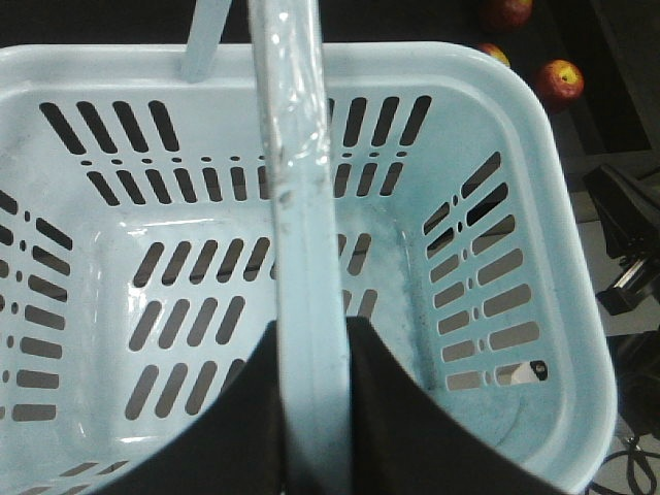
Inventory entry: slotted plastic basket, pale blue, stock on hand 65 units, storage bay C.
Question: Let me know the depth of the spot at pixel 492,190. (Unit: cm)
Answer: It's roughly 25.6 cm from the lens.

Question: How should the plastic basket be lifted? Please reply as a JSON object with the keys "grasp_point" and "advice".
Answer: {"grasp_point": "handle", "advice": "Grip the handle firmly and lift straight up, keeping the basket level."}

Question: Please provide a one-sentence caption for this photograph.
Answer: A pale blue slotted plastic basket is viewed from above, with its handle crossing the foreground.

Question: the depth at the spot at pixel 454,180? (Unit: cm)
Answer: Depth: 28.8 cm.

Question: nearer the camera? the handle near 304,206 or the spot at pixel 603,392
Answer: Going with the handle near 304,206.

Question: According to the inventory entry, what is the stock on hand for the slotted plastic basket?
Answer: The stock on hand is 65 units.

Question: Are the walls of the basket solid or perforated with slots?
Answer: Perforated with slots

